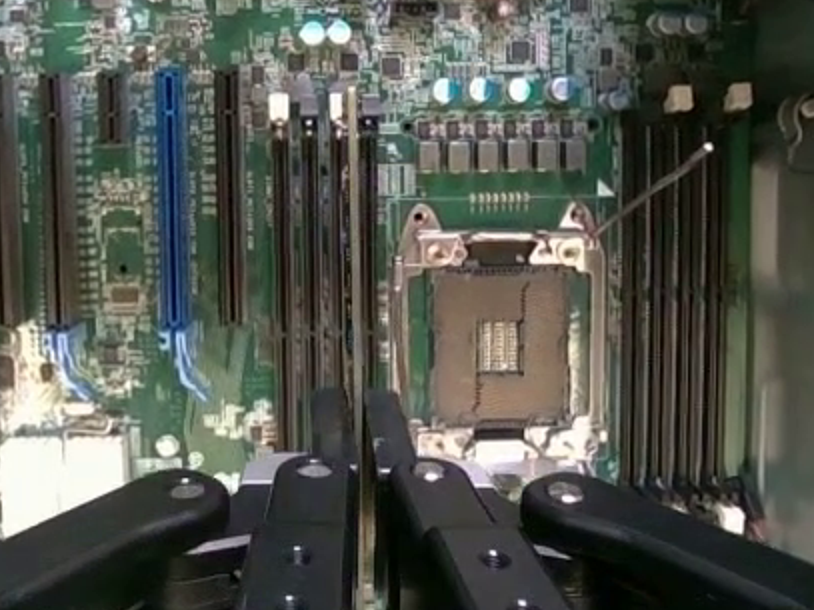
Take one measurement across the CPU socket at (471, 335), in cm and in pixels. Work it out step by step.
Actual size ~ 7.8 cm
Edges: (391, 335), (605, 335)
Apparent size = 605 - 391 = 214 px
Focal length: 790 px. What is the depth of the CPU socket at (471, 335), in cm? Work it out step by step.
Depth = focal length * actual size / apparent size = 790 * 7.8 / 214 = 28.8 cm
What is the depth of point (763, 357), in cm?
27.9
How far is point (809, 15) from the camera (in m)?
0.249
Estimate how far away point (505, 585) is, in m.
0.081
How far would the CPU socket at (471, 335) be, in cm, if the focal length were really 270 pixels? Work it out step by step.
Depth = focal length * actual size / apparent size = 270 * 7.8 / 214 = 9.8 cm
